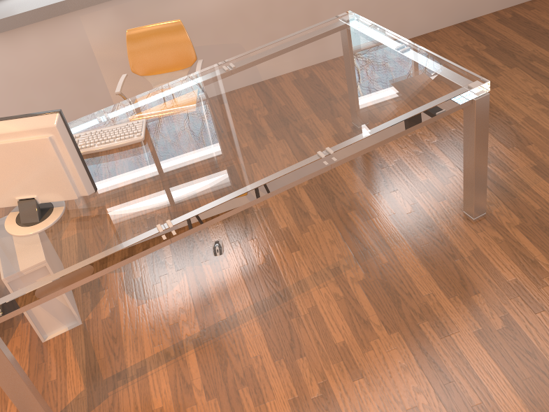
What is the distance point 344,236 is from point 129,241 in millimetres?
1258

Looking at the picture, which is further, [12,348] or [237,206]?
[12,348]

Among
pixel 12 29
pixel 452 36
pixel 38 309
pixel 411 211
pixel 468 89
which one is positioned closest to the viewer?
pixel 468 89

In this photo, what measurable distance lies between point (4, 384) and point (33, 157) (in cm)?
84

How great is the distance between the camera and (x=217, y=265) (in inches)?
123

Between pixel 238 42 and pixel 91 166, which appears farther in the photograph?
pixel 238 42

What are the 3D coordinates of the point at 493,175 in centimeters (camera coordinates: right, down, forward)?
(114, -16, 327)

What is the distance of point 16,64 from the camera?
12.8 feet

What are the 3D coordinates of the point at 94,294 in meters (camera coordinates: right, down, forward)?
(-0.91, 0.45, 3.13)

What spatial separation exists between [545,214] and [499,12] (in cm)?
228

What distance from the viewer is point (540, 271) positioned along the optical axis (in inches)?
108

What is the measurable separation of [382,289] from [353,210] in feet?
1.88

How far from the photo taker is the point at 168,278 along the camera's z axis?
10.3ft

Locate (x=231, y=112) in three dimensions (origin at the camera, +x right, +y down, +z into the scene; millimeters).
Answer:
(-196, -424, 2787)

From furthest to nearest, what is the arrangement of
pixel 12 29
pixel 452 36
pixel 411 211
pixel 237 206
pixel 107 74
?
pixel 452 36
pixel 107 74
pixel 12 29
pixel 411 211
pixel 237 206

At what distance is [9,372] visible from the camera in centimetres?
226

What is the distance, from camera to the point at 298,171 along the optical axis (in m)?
2.38

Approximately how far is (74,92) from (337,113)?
2.23m

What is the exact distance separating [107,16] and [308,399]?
2700 mm

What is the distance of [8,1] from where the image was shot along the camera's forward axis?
3.87 metres

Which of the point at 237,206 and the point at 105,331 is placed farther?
the point at 105,331

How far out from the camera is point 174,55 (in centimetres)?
363

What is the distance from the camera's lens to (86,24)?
12.7 feet
